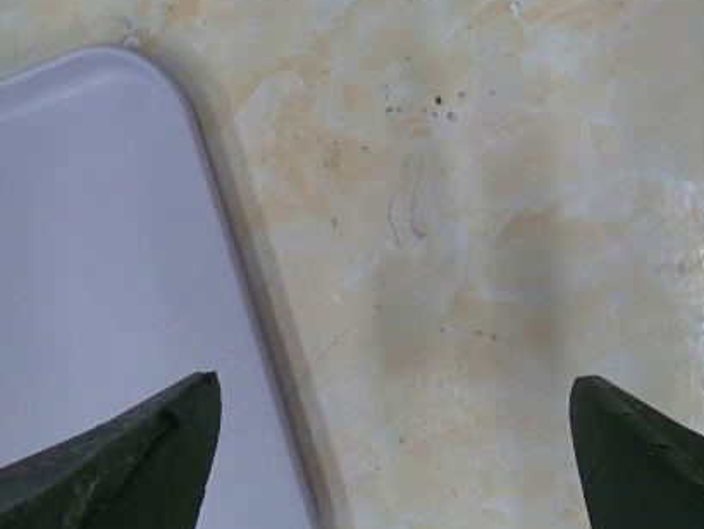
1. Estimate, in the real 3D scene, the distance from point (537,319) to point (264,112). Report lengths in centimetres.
Close to 12.0 centimetres.
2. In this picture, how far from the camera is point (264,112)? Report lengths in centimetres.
Roughly 24.4 centimetres.
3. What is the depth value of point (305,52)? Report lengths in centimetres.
Its depth is about 23.9 centimetres.
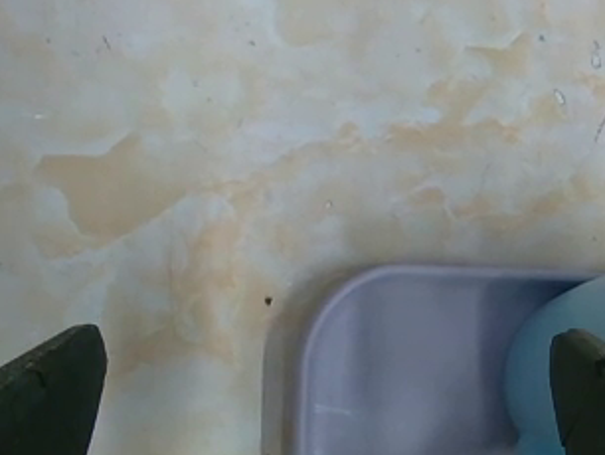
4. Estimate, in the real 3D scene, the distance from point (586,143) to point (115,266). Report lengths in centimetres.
Close to 17.6 centimetres.
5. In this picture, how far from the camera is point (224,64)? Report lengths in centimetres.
Roughly 24.5 centimetres.
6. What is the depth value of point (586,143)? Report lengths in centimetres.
Its depth is about 28.6 centimetres.
